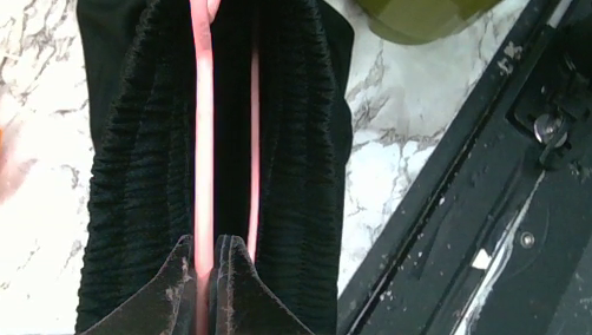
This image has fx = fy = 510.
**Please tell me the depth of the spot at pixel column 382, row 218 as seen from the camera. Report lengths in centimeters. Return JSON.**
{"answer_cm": 40.1}

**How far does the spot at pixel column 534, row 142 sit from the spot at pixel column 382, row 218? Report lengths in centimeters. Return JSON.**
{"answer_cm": 15.6}

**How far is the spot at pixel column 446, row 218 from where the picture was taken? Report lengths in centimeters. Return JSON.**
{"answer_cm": 41.6}

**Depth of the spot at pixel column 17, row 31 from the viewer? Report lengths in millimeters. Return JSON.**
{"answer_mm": 362}

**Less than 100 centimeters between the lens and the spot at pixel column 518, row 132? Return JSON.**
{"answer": true}

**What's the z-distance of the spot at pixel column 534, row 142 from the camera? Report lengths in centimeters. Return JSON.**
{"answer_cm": 45.4}

